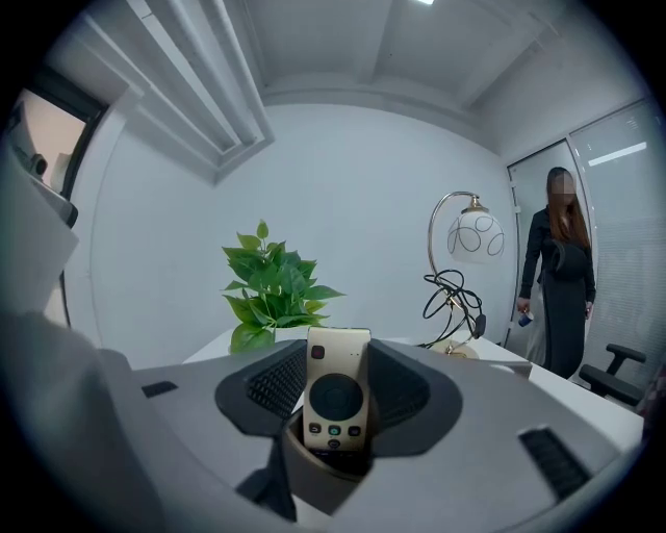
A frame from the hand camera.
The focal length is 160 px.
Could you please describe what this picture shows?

A fisheye view from a gripper shows its jaws around a gold remote control, with a leafy green plant and a curved lamp on a white table behind it and a person in dark clothes standing by a door on the right.

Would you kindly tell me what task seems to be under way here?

Gripping a remote control.

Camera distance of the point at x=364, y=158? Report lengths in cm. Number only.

117.8

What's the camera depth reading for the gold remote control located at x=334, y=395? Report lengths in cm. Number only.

9.1

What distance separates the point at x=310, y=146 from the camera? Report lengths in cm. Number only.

115.5

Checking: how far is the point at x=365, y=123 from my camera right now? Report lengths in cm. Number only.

117.7

